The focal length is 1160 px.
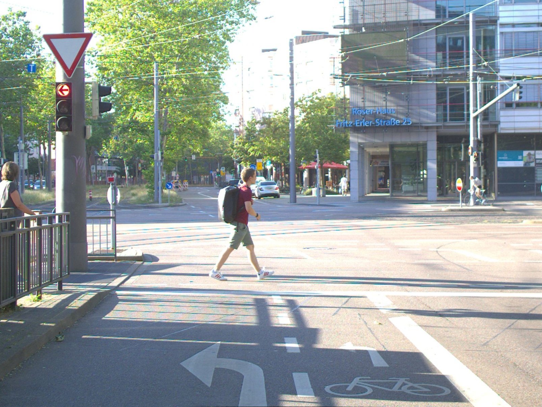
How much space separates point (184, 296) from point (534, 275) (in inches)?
268

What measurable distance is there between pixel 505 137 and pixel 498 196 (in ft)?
34.0

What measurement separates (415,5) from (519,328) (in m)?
64.9

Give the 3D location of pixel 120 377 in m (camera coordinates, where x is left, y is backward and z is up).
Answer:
(1.16, -8.92, -1.32)

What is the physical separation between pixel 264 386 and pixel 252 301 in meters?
6.00

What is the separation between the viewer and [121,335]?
11333mm

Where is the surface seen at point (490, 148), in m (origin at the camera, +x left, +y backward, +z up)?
(-15.03, -79.37, 3.72)

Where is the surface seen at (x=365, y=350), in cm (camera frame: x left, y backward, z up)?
(-85, -1050, -132)

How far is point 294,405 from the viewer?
7.90 meters

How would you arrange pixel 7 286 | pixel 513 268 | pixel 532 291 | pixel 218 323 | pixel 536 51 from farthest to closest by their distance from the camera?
pixel 536 51 > pixel 513 268 > pixel 532 291 > pixel 218 323 > pixel 7 286

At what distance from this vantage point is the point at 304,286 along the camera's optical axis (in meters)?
16.8

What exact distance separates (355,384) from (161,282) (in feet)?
29.2

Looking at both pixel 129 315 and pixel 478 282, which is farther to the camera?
pixel 478 282

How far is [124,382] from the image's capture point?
28.4 feet

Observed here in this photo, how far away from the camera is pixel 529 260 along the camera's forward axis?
22565 millimetres

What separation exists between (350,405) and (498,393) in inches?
48.2

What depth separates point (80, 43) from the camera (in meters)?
19.1

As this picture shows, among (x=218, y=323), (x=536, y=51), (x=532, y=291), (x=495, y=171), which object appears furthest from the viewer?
(x=495, y=171)

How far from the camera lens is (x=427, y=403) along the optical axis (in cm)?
798

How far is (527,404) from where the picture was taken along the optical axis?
801 cm

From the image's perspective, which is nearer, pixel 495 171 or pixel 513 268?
pixel 513 268

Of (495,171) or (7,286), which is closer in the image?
(7,286)

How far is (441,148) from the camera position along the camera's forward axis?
74.7 metres
